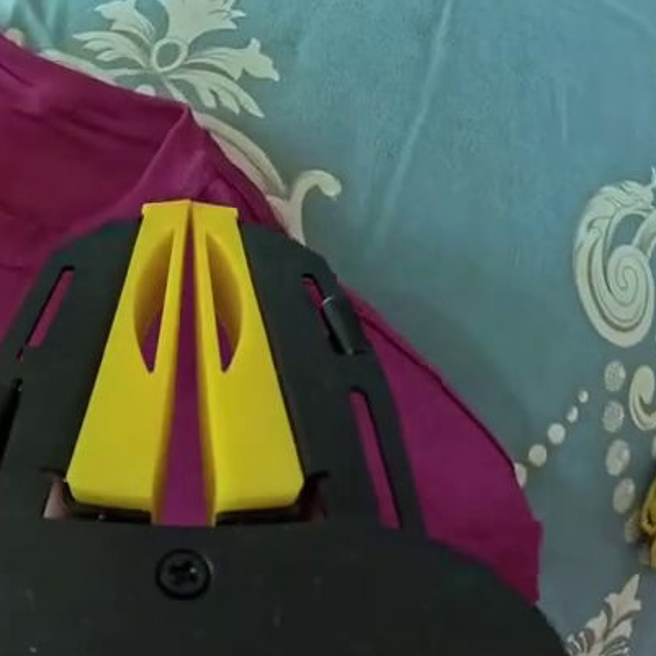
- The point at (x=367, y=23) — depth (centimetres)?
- Somewhere near 22.6cm.
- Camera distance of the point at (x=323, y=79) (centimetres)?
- Looks like 21.9cm.
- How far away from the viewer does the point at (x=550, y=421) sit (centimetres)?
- About 22.1cm.
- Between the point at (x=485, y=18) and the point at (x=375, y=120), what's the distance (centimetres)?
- 11.1cm or so.
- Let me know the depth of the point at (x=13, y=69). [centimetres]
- Its depth is about 18.6cm.
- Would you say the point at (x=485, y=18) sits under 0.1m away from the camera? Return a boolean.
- false
